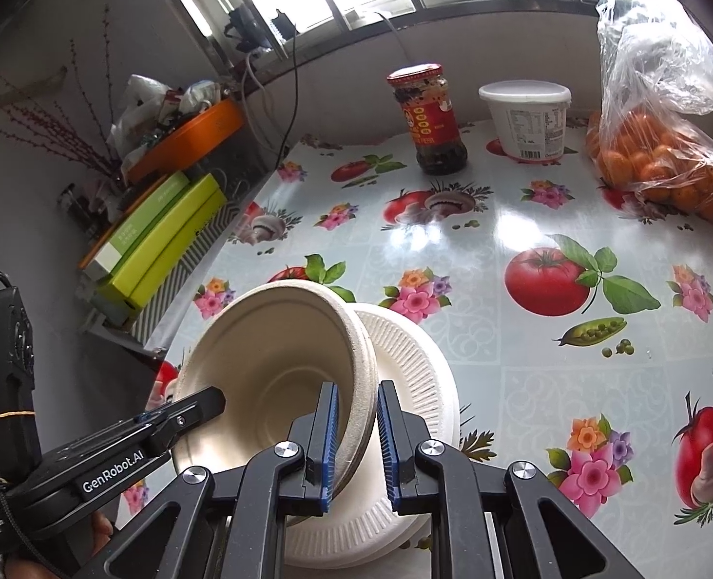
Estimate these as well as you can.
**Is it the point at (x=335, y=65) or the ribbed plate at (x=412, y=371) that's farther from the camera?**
point at (x=335, y=65)

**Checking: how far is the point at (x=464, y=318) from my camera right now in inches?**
7.9

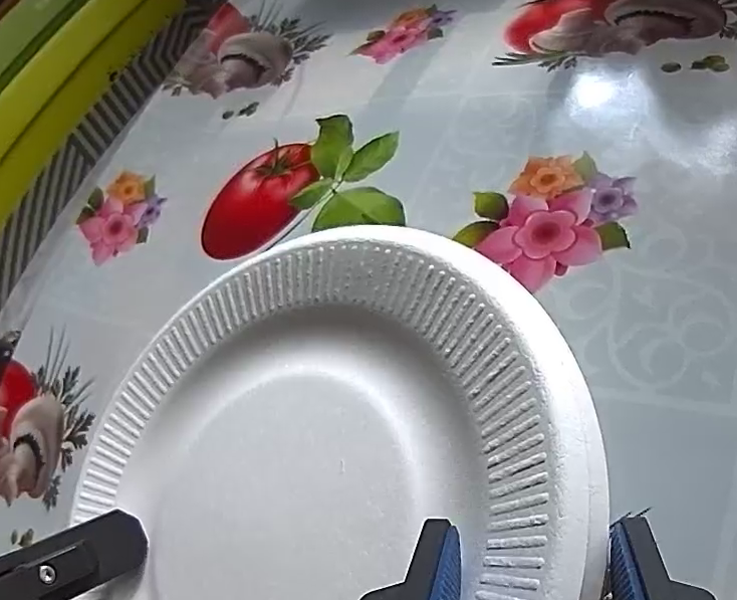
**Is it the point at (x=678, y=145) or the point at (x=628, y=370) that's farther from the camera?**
point at (x=678, y=145)

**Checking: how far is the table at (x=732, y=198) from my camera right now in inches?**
6.2

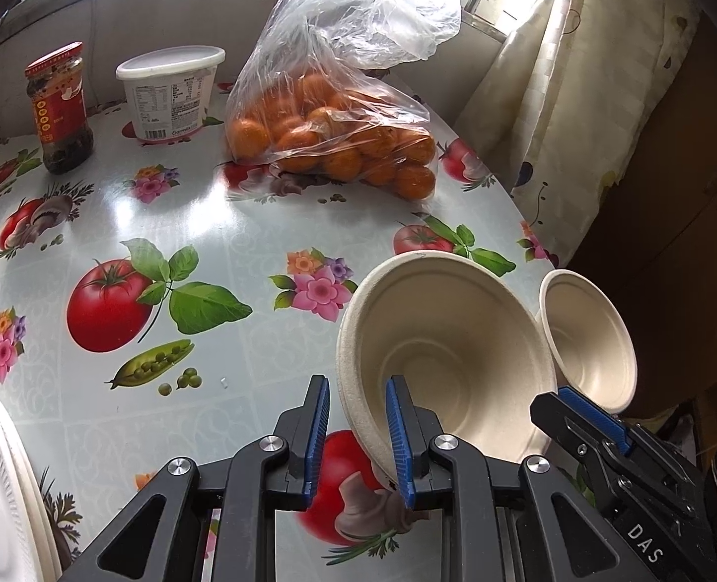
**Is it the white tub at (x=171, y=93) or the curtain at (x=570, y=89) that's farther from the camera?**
curtain

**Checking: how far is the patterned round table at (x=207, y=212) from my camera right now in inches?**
8.1

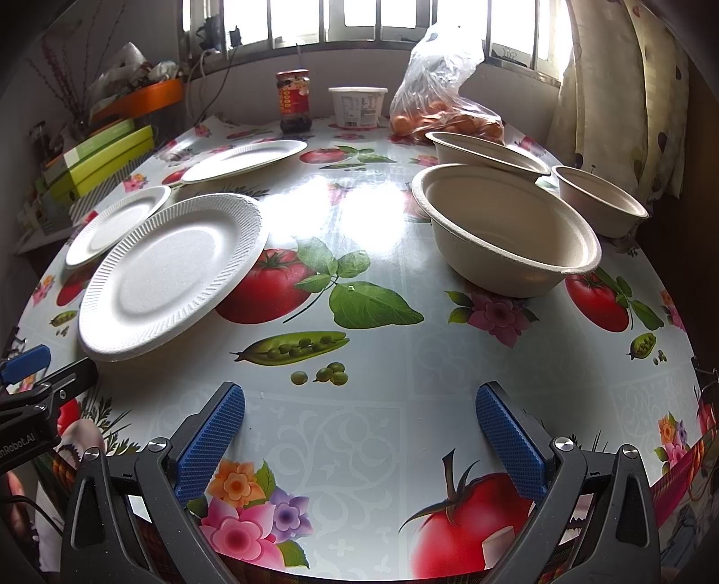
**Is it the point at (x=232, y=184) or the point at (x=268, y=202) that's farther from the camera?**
point at (x=232, y=184)

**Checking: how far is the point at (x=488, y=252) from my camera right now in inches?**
4.5

